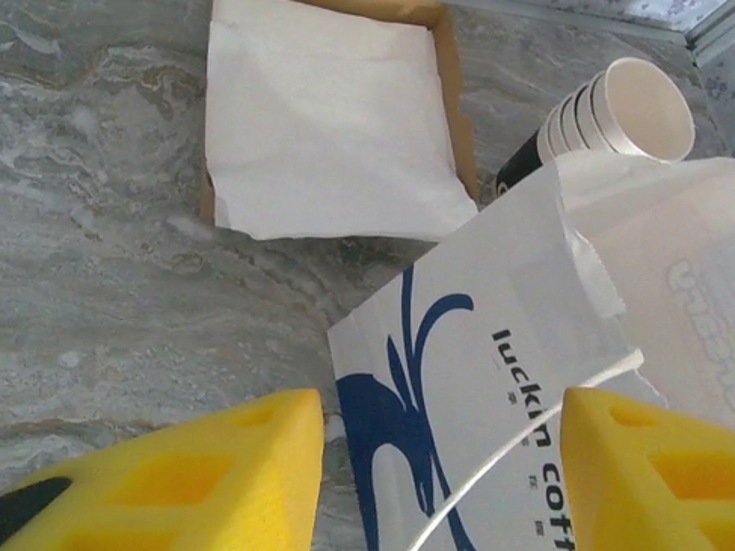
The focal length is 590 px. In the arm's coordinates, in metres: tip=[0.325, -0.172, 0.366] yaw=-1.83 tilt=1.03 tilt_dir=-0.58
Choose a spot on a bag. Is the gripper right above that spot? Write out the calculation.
Bag: pixel (622, 251)
Spot straight below the gripper: (191, 497)
Offset right in the image ≈ 0.183 m
Offset up in the image ≈ 0.120 m
Image right, in the arm's axes = (cos(yaw), sin(yaw)) = (cos(-1.83), sin(-1.83)) = (-0.256, -0.967)
Image up, in the arm's axes = (-sin(yaw), cos(yaw)) = (0.967, -0.256)
Move = offset right × image right + offset up × image up = 0.183 × (-0.256, -0.967) + 0.120 × (0.967, -0.256) = (0.069, -0.208) m
Goal = tip + move = (0.325, -0.172) + (0.069, -0.208) = (0.394, -0.380) m
Distance to move = √(0.069² + (-0.208)²) = 0.219 m
Lined up (within 0.02 m)? 0.219 ≥ 0.02, so no
